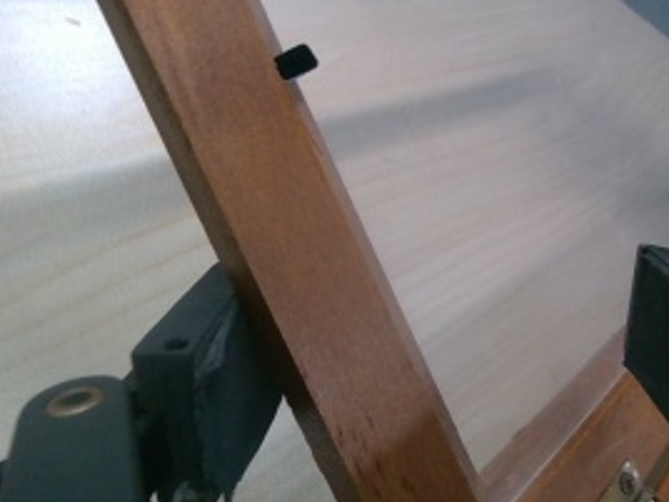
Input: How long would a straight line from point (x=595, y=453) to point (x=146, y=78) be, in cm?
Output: Best guess: 9 cm.
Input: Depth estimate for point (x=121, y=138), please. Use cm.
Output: It's 19 cm away.
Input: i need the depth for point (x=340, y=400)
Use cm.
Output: I'd say 7 cm.
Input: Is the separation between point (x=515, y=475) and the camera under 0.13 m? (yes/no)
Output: Yes
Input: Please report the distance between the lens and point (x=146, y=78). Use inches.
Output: About 3 in.
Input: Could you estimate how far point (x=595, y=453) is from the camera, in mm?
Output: It's roughly 91 mm from the lens.
